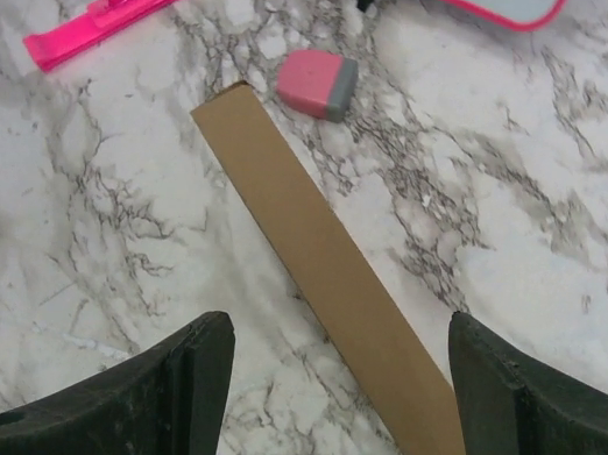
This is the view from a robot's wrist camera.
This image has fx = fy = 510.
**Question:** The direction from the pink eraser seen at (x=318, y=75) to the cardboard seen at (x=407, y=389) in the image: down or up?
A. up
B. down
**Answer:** B.

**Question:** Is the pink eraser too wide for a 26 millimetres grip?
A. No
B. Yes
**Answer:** B.

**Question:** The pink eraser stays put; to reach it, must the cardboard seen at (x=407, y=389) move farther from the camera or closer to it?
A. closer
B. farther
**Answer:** B.

